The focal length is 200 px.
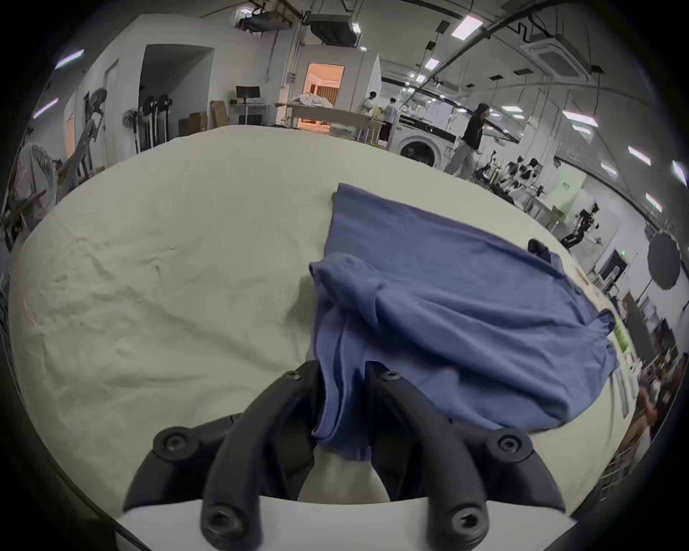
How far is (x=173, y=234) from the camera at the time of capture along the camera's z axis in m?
0.149

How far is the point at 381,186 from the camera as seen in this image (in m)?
0.350

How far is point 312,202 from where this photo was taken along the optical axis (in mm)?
240

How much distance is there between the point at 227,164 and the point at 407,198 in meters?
0.338

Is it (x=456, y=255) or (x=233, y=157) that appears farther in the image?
(x=233, y=157)

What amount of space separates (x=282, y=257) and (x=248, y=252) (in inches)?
1.16

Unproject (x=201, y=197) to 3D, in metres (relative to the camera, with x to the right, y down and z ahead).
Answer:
(-0.181, -0.098, 0.203)

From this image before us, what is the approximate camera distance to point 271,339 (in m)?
0.112

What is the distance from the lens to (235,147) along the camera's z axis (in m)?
0.402

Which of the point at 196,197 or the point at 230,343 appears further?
the point at 196,197

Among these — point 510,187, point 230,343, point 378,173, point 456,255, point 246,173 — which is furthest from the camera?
point 510,187

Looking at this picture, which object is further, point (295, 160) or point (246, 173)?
point (295, 160)

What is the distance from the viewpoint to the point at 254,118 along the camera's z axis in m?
4.096

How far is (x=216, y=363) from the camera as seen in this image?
0.302 ft

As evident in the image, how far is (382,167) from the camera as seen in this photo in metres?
0.483

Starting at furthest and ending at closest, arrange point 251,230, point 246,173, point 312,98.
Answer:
point 312,98, point 246,173, point 251,230

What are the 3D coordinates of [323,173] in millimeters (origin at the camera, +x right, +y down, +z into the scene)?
(-39, -183, 334)

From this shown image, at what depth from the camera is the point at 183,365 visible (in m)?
0.084

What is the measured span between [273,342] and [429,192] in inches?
17.42

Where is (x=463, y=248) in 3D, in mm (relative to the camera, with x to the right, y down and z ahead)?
(147, -33, 224)

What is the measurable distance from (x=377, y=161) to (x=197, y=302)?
58.5 centimetres

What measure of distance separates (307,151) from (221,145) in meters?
0.250

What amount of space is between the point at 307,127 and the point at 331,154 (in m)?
5.956
